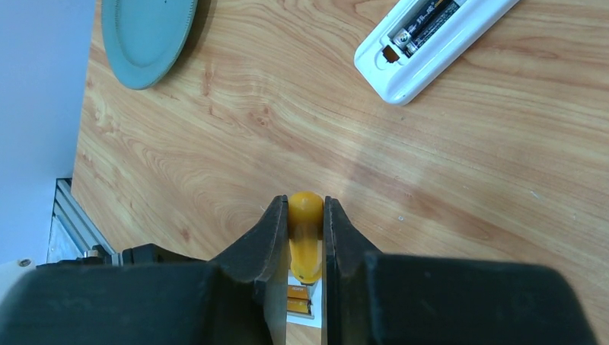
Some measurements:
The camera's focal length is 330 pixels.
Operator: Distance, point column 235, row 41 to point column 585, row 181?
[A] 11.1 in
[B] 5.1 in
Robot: [A] 11.1 in
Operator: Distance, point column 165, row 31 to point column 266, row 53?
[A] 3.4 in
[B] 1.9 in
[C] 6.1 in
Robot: [C] 6.1 in
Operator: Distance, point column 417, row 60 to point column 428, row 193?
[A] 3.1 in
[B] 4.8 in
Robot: [A] 3.1 in
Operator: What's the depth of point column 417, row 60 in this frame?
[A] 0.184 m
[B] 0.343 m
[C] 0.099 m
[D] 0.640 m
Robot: [A] 0.184 m
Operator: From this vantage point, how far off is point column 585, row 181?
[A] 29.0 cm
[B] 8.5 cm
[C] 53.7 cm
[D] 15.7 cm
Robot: [D] 15.7 cm
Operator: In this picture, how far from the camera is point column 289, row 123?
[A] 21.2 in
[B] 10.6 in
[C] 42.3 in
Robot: [B] 10.6 in
